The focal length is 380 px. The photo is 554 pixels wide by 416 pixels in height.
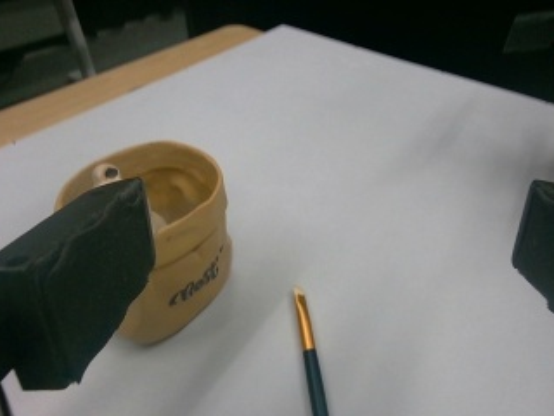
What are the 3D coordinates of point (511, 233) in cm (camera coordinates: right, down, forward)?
(17.8, 1.9, 27.0)

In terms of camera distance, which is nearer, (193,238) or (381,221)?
(193,238)

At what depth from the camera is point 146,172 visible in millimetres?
218

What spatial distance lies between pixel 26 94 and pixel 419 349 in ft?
6.259

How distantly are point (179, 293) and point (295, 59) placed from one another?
0.381 metres

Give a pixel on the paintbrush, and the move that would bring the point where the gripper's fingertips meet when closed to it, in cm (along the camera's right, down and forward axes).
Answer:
[310,347], offset (0.5, 8.0, 9.4)

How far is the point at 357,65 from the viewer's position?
476mm

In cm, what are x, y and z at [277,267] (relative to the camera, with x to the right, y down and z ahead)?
(0.1, 3.9, 24.7)

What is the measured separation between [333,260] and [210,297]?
0.085 meters

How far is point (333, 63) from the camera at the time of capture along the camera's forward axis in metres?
0.480

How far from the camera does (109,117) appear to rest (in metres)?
0.372

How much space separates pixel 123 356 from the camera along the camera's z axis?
0.205 metres

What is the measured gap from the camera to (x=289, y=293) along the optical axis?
233 millimetres

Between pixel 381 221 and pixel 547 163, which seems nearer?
pixel 381 221

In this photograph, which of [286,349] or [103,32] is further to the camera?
[103,32]

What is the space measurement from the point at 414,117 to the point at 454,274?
205 millimetres

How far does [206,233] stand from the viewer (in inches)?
7.34

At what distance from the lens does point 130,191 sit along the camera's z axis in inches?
3.12
